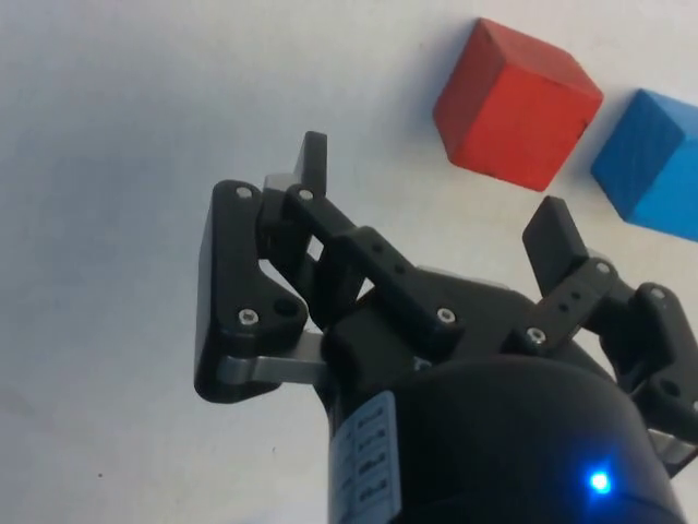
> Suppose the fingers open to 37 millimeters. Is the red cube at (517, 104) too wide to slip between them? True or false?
true
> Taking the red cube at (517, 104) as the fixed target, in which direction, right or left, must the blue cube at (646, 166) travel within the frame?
left
